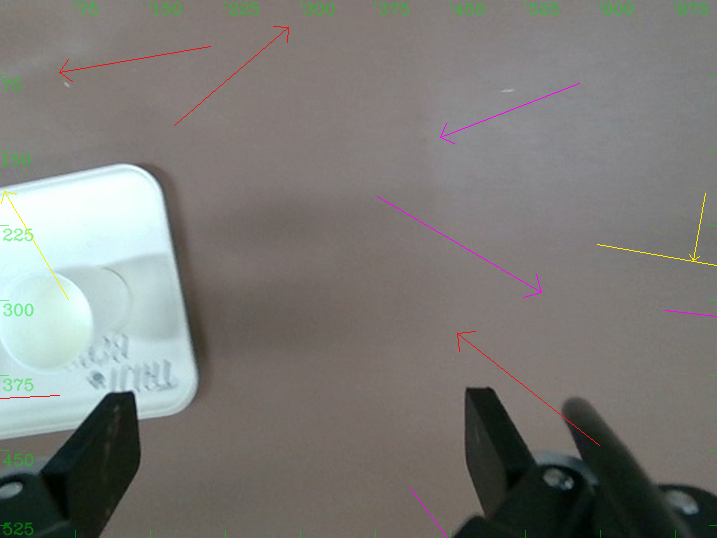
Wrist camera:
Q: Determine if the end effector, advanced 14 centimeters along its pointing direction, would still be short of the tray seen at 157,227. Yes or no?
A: yes
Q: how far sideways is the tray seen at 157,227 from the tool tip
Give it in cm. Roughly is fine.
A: 14 centimeters left
